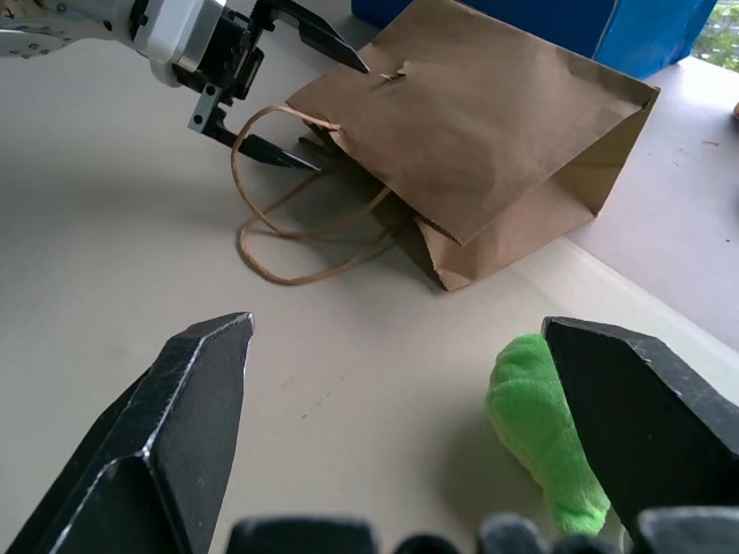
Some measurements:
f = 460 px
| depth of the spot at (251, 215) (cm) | 33.4 |
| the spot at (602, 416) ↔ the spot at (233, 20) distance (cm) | 28.8 |
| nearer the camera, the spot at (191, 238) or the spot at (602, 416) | spot at (602, 416) |
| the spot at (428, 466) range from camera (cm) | 21.7 |
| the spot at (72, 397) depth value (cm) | 24.4 |
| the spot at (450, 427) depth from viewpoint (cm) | 23.1 |
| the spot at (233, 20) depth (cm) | 27.1 |
